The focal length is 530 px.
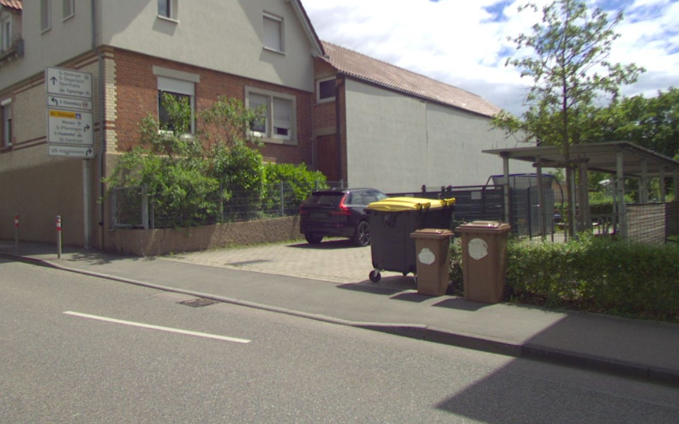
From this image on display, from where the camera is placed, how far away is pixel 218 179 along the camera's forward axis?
12663 millimetres

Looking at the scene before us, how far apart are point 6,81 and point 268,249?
11298 mm

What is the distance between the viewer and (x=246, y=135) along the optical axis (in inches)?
569

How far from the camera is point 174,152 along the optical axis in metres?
14.1

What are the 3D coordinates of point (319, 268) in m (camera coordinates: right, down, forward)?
(-0.40, 1.03, 10.16)

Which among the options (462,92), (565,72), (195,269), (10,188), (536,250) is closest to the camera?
(536,250)

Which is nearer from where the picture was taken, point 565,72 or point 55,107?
point 565,72

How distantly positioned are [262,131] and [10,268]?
9.68m

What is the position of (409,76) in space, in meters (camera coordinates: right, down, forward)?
(3.68, -7.07, 29.02)

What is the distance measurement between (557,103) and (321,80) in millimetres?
12682

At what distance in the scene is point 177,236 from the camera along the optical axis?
43.1ft

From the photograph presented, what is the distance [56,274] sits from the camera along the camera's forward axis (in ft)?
32.2

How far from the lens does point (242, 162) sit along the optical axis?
1521 centimetres

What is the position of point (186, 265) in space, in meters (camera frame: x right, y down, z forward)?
(-3.12, 1.08, 10.63)

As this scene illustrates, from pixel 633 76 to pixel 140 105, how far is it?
11.4 m

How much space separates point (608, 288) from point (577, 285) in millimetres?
514

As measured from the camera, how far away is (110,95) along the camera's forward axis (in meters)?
13.4

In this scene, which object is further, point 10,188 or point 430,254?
point 10,188

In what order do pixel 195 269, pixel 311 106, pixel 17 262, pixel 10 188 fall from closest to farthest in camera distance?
1. pixel 195 269
2. pixel 17 262
3. pixel 10 188
4. pixel 311 106

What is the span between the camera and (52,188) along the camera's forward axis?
14979mm

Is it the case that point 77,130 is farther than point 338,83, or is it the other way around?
point 338,83

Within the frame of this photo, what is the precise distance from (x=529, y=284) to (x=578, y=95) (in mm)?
3614

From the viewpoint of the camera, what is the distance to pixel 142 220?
1267cm
